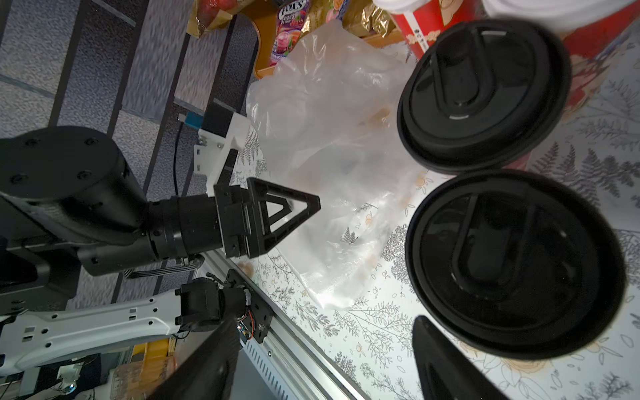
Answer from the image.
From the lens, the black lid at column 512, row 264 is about 10cm away.
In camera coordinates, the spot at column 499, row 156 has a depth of 12cm.
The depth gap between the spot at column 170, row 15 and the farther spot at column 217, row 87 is 11cm.
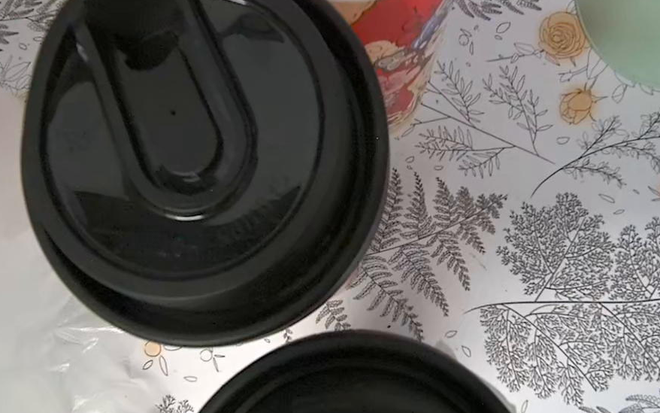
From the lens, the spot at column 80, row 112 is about 12cm away.
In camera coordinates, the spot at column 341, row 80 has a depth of 12cm.
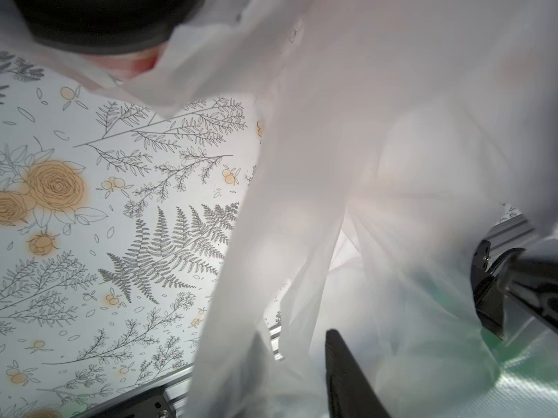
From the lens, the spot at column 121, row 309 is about 27cm away.
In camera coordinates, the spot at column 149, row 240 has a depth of 26cm.
